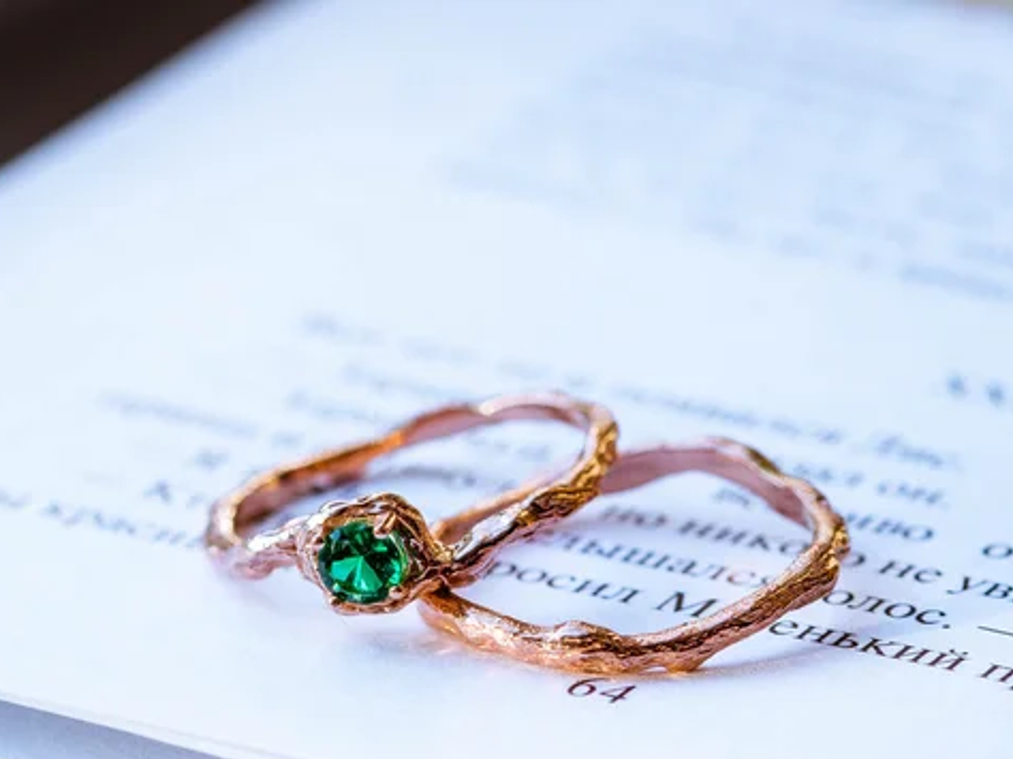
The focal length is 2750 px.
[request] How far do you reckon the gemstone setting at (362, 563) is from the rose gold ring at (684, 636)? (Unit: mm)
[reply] About 16 mm.
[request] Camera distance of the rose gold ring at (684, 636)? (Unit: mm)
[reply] About 129 mm.
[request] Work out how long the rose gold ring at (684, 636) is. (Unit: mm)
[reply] About 20 mm.
